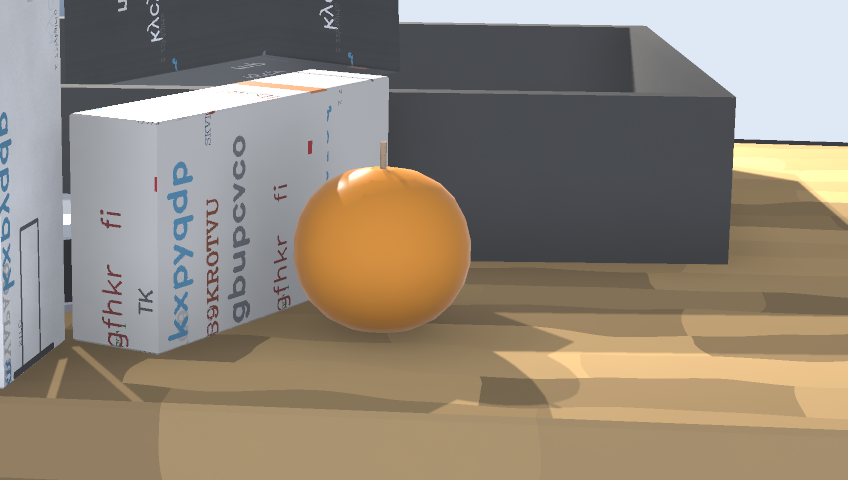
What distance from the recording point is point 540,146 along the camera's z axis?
0.918 metres

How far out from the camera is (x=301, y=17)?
1015mm

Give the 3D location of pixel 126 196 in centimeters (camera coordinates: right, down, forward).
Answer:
(-10.7, -1.6, 75.6)

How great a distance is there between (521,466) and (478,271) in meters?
0.222

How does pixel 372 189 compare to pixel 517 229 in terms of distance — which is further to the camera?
pixel 517 229

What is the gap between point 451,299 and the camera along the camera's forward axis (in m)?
0.791

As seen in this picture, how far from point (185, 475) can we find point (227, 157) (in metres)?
0.137

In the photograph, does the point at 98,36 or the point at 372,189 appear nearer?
the point at 372,189

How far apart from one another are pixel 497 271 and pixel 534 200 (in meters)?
0.038

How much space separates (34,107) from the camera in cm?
73.1

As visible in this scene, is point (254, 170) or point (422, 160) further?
point (422, 160)

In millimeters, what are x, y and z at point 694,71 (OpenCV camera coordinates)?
(130, -81, 1004)

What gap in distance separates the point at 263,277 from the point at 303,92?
0.248 ft

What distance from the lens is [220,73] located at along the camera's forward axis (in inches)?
41.43

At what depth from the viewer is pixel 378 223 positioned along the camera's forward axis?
767mm

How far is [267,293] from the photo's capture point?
0.820m

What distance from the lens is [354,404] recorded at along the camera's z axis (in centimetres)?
70.4
